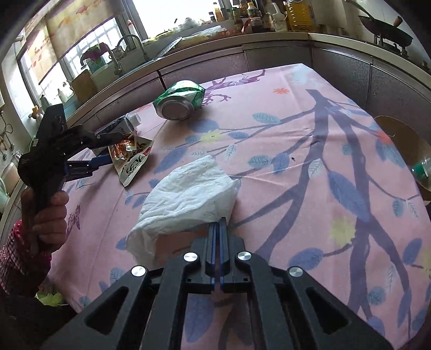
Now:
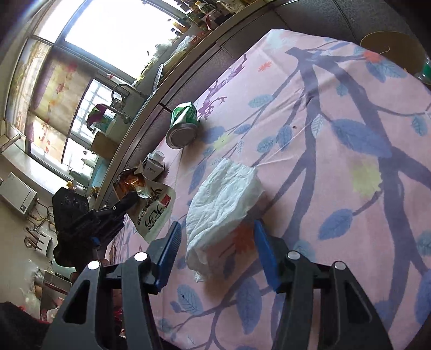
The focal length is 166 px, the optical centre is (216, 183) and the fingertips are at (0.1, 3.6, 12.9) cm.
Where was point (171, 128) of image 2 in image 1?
[169, 97]
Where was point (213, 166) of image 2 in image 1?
[194, 157]
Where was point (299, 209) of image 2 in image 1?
[276, 234]
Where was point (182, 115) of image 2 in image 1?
[189, 92]
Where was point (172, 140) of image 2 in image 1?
[164, 109]
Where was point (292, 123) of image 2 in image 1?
[292, 154]
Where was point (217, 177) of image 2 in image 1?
[194, 171]
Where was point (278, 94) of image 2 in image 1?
[287, 122]
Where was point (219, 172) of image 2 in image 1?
[199, 167]
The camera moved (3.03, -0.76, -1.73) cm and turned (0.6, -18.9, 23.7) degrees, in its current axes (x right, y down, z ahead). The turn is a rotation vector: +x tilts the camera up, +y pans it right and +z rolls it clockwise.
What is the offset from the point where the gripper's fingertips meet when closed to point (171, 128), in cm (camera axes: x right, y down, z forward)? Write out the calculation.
Same point in image 1: (169, 97)
Lens distortion: too large to triangulate
Depth ≈ 27.4 cm
Right of the camera ≈ -8.0 cm
Down from the camera ≈ -9.8 cm
Offset = (right, down, depth) - fingertips = (-8.0, -9.8, 27.4) - (0.1, 3.6, 12.9) = (-8.1, -13.4, 14.5) cm
If I closed now, would that point be between the fingertips? no
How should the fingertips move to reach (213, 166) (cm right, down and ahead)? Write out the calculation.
Same point in image 1: (194, 157)
Lens distortion: small
With the camera's turn undone = (194, 157) rotated by (-0.6, 18.9, -23.7) degrees = (239, 158)
Shift in x = 239 - 213 = 26 px
Pixels from centre = 239 - 216 = 23 px
Depth = (focal length * move right - pixels from centre * move ahead) / shift = (166 * 3.03 - 23 * (-1.73)) / 26 = (502.98 - (-39.79)) / 26 = 542.77 / 26 = 20.9 cm
Right of the camera = (x - centre x) * depth / focal length = (213 - 216) * 20.9 / 166 = -0.4 cm
Down from the camera = (y - centre y) * depth / focal length = (166 - 183) * 20.9 / 166 = -2.1 cm
Offset = (right, down, depth) - fingertips = (-0.4, -2.1, 20.9) - (0.1, 3.6, 12.9) = (-0.5, -5.7, 8.0) cm
If I closed now, would that point be between the fingertips? no
